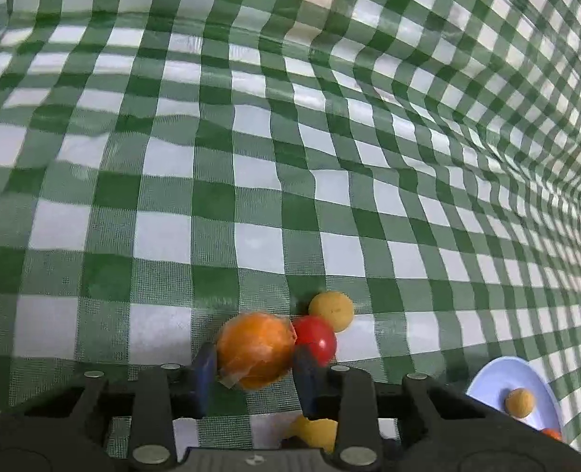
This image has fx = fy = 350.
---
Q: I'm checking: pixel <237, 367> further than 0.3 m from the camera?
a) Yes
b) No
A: b) No
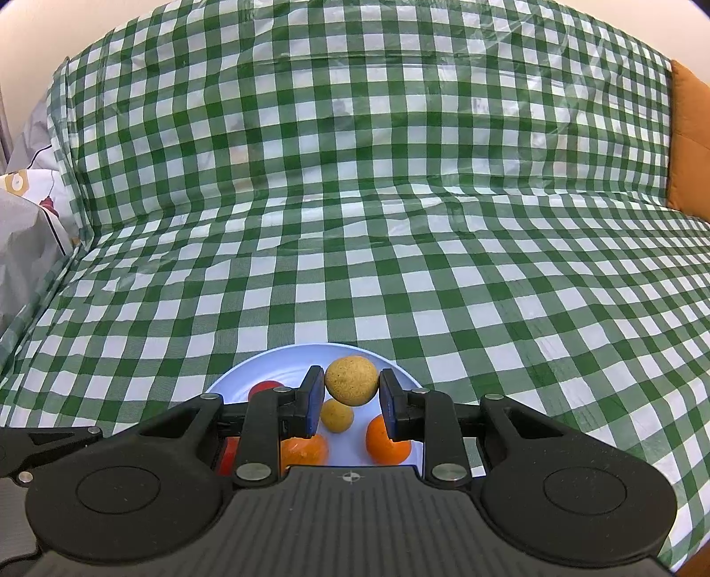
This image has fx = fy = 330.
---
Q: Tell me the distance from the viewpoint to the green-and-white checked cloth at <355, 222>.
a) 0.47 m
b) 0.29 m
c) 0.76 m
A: a) 0.47 m
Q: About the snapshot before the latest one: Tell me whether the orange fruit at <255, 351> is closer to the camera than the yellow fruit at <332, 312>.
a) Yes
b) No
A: a) Yes
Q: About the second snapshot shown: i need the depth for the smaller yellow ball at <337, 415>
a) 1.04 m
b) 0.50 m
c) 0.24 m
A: c) 0.24 m
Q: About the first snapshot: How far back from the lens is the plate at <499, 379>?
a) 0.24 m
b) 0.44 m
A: a) 0.24 m
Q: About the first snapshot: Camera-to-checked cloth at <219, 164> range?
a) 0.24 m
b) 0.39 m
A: a) 0.24 m
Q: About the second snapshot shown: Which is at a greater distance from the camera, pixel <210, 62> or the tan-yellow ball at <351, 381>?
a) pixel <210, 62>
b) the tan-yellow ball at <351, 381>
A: a) pixel <210, 62>
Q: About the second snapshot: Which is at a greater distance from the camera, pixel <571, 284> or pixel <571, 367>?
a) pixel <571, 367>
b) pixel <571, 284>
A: b) pixel <571, 284>
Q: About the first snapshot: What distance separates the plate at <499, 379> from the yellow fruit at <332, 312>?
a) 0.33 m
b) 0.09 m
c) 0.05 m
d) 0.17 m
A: d) 0.17 m
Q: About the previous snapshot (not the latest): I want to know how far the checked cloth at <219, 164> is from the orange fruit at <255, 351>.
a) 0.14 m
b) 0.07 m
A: a) 0.14 m
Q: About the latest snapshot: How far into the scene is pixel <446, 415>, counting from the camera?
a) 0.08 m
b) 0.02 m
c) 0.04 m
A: a) 0.08 m
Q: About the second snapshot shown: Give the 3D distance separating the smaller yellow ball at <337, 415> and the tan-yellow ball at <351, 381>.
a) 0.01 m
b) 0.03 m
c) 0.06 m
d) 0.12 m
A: d) 0.12 m
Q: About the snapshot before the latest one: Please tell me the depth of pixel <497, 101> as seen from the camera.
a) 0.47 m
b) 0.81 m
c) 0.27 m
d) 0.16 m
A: a) 0.47 m
